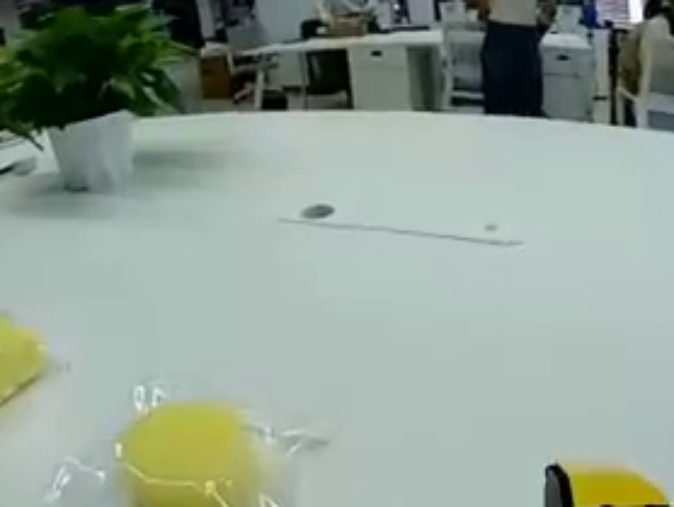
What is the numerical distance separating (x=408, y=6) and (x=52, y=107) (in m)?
4.721

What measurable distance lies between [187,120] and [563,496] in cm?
131.4

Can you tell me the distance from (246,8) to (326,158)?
5432 mm

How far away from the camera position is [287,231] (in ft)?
1.943

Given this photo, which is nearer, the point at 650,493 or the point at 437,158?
the point at 650,493

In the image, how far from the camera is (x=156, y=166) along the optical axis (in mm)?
900

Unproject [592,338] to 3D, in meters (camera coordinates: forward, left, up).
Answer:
(0.376, -0.211, -0.067)

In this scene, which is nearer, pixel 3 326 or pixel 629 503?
pixel 629 503

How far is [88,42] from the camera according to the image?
2.276 feet

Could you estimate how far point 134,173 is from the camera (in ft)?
2.873

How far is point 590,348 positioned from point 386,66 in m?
2.922

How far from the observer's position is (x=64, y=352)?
1.302 feet

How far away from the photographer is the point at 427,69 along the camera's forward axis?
318.5 cm

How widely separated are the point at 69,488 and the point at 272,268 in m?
0.301

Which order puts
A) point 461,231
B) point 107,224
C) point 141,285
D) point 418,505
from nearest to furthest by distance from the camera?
point 418,505, point 141,285, point 461,231, point 107,224

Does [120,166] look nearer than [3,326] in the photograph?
No

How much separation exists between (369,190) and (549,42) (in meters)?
2.646

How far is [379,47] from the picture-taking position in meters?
2.972

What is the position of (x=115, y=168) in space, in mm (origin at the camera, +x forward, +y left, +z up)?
(807, 376, 148)

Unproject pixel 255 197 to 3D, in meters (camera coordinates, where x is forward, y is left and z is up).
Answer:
(0.704, 0.113, 0.078)

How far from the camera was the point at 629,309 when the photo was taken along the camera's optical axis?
404 millimetres

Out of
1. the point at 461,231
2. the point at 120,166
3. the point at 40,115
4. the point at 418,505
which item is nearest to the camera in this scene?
the point at 418,505

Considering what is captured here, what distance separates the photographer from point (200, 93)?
509.6 centimetres
